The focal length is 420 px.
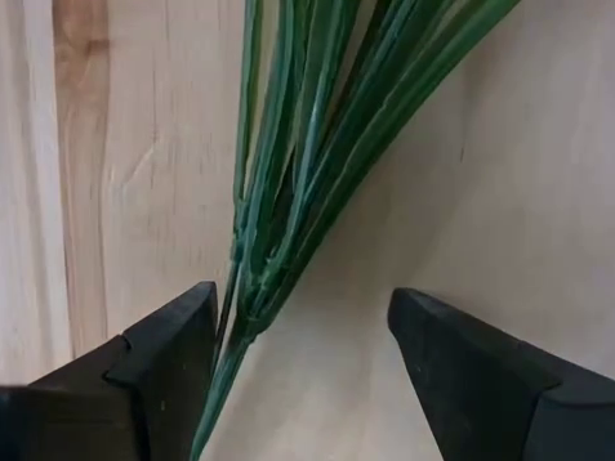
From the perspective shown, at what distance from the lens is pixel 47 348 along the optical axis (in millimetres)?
106

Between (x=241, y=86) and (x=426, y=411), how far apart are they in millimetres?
82

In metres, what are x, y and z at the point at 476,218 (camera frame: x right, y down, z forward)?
(0.036, -0.003, 0.092)

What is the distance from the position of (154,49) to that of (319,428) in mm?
99

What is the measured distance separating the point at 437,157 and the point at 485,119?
0.012m

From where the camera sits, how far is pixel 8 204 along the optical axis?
9.6 cm

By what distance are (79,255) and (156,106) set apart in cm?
4.1

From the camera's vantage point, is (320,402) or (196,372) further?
(320,402)

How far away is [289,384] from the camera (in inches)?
4.17

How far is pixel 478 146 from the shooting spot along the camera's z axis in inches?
3.50

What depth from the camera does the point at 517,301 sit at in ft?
0.314

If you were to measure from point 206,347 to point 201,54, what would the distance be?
2.47 inches

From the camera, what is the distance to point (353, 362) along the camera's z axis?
0.103 metres

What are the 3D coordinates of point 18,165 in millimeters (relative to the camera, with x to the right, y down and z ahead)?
(-68, -15, 93)

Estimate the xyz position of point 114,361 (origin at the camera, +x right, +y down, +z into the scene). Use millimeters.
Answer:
(-30, 20, 62)

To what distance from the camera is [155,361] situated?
0.063 meters

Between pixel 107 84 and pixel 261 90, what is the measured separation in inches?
1.34

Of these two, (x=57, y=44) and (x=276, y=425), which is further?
(x=276, y=425)

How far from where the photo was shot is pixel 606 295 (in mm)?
93

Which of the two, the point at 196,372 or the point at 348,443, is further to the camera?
the point at 348,443

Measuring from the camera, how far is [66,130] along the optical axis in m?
0.091
